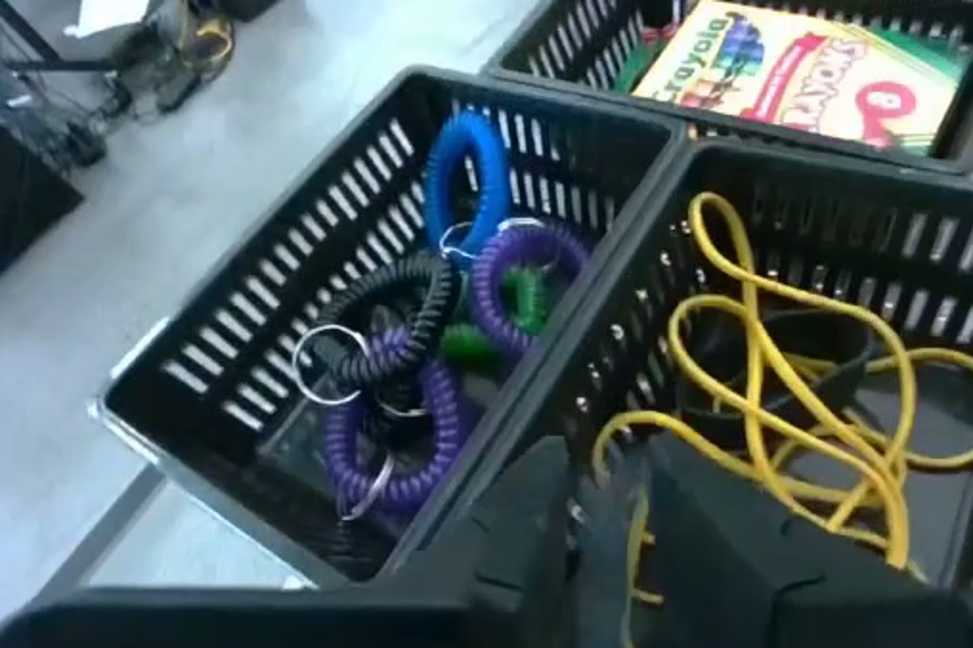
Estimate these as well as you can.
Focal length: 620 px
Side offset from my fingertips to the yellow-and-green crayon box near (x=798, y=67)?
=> Estimate: 72 mm to the right.
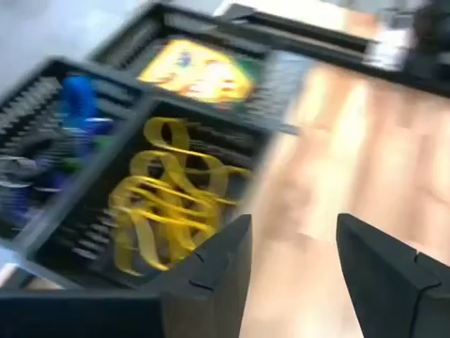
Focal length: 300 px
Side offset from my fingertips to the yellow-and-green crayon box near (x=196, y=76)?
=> Estimate: 81 mm to the left.
